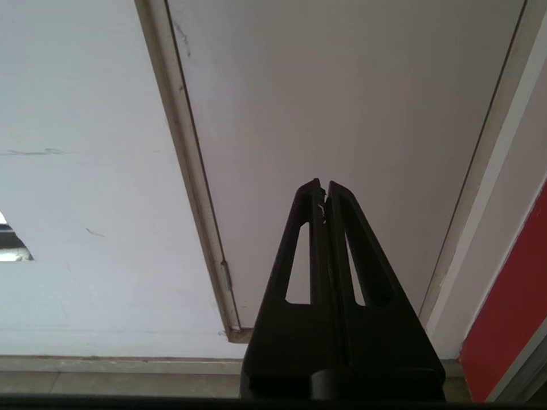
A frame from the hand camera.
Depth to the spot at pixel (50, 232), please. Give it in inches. 37.6 inches
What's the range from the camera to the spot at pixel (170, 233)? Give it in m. 0.931 meters
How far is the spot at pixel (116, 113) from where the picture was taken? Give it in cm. 71.0 centimeters
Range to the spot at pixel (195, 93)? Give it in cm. 69.6 centimeters
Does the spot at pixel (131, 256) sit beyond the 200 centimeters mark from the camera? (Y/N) N
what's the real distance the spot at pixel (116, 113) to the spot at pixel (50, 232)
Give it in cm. 43.5 centimeters
